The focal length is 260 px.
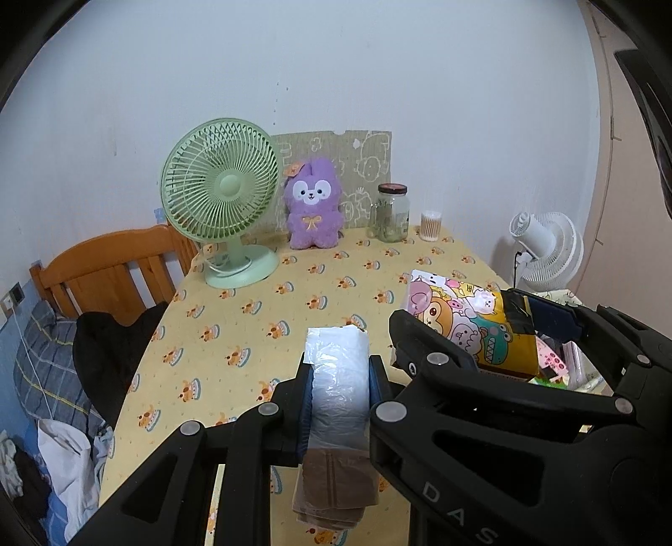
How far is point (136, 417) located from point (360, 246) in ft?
1.913

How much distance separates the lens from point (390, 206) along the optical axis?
1.946 feet

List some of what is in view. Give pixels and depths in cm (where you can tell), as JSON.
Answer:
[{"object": "wooden chair", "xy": [114, 265]}, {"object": "green fan", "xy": [223, 198], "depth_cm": 35.8}, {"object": "purple plush toy", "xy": [313, 210], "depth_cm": 57.8}, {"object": "glass jar", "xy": [393, 212]}, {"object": "folded brown cloth", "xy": [336, 492], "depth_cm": 8.2}, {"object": "clear plastic packet", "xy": [338, 391]}]

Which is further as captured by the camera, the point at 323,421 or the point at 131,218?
the point at 131,218

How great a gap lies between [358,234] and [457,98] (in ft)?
1.706

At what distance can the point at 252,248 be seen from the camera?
598mm

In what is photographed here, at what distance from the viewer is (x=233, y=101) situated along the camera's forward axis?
47.3 centimetres

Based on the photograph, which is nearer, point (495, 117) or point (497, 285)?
point (497, 285)

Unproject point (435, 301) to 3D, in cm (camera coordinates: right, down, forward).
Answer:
(4.6, 0.4, 11.8)

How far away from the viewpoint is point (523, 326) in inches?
4.18

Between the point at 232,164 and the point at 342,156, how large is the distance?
35.2cm

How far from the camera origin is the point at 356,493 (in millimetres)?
82

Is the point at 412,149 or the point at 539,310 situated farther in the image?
the point at 412,149

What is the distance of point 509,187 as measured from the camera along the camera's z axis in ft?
2.300

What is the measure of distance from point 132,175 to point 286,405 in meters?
0.803

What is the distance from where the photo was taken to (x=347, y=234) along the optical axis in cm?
69.2

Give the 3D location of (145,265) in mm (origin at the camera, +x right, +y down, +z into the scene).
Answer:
(-609, -89, 644)

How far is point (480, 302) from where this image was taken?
11.6 centimetres
